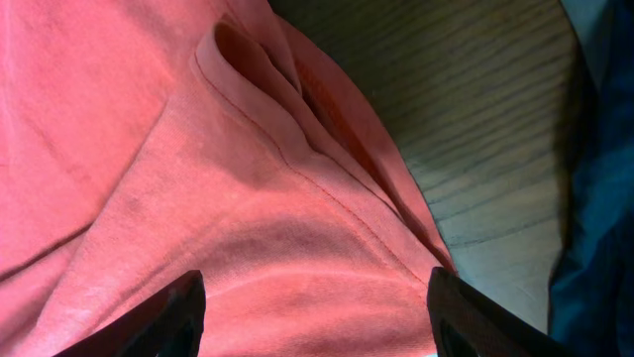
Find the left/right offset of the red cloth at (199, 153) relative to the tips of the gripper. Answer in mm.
Roughly 50 mm to the left.

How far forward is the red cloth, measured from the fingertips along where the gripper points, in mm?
Approx. 58 mm.

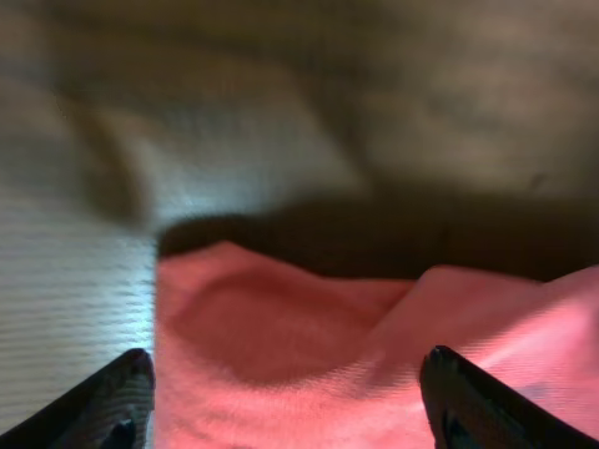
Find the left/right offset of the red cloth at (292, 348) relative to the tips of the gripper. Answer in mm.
Roughly 2 mm to the right.

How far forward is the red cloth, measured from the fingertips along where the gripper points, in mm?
Approx. 19 mm.

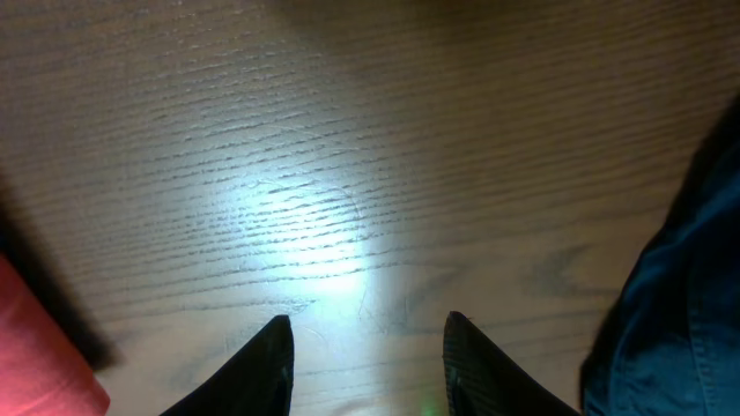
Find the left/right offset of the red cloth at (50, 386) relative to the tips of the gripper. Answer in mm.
Roughly 166 mm to the left.

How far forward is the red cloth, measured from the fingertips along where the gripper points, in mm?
Approx. 65 mm.

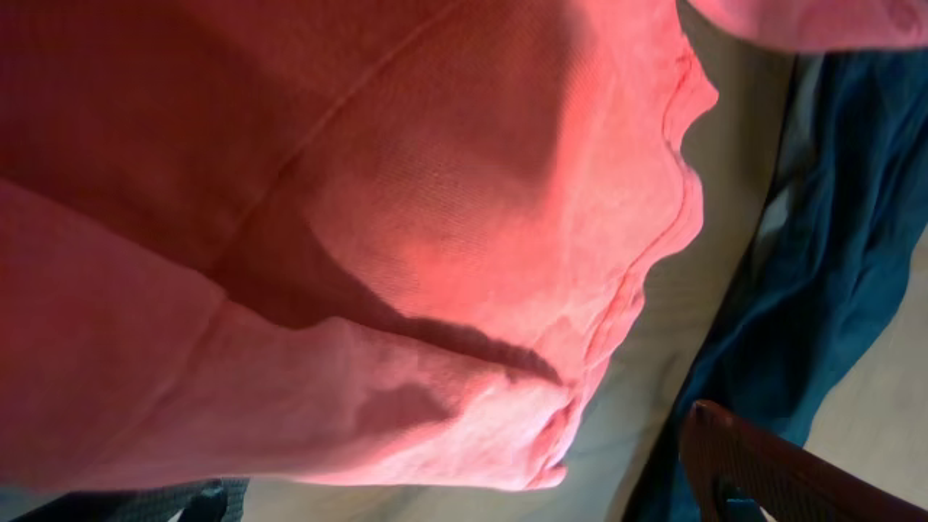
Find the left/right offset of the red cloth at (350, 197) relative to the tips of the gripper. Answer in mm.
Roughly 23 mm to the left.

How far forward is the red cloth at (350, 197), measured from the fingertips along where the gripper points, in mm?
Approx. 21 mm.

